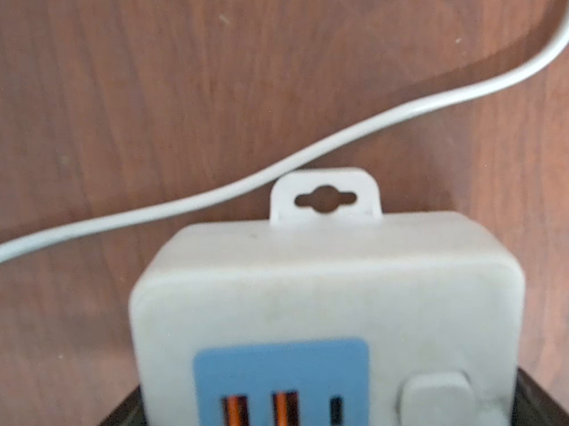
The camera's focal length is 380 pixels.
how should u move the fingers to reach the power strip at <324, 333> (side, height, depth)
To get to the power strip at <324, 333>: 3 millimetres left, 32 millimetres up and 15 millimetres back.
